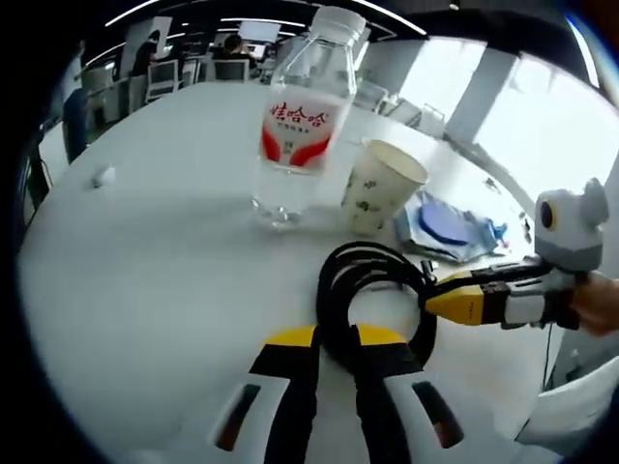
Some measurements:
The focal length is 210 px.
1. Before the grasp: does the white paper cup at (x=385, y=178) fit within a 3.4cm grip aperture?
No.
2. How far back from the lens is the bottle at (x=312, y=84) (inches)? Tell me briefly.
From where the picture was taken, the bottle at (x=312, y=84) is about 3.7in away.
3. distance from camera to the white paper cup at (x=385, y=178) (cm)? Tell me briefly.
The white paper cup at (x=385, y=178) lies at roughly 14.9cm from the camera.
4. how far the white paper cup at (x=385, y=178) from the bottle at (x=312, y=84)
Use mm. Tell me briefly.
The white paper cup at (x=385, y=178) and the bottle at (x=312, y=84) sit about 88mm from each other.
